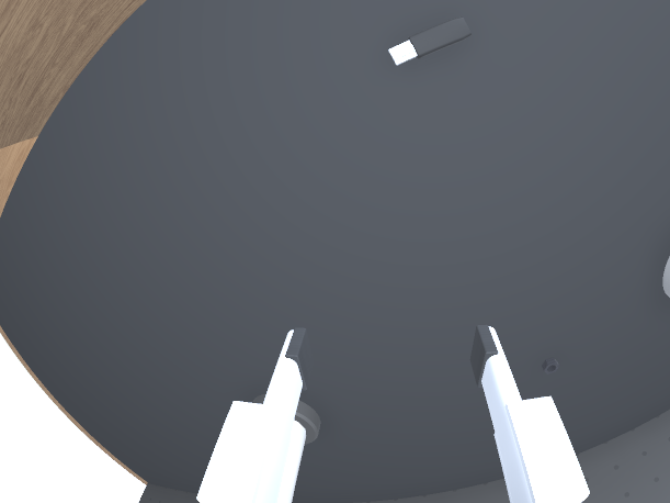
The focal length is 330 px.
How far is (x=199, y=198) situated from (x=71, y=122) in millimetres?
189

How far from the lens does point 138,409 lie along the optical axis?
46.9cm

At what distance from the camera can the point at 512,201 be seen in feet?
0.701

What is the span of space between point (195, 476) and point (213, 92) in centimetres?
75.8

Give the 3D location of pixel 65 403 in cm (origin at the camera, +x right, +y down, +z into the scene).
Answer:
(-74.8, 39.4, 60.4)

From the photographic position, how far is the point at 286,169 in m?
0.235

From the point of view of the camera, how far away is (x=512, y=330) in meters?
0.264

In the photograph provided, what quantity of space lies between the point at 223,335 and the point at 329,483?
0.353 metres

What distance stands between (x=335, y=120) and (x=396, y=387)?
0.867 ft

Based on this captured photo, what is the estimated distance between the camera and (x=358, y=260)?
10.18 inches

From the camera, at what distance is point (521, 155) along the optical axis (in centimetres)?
19.8

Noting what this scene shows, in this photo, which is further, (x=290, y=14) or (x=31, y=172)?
(x=31, y=172)

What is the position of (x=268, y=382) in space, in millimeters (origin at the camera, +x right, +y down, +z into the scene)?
(-80, 149, 349)

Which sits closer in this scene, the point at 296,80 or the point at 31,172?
the point at 296,80

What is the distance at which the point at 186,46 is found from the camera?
20.4cm

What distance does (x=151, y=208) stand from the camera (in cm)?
27.3

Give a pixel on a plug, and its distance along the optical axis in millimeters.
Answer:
(431, 41), 167 millimeters
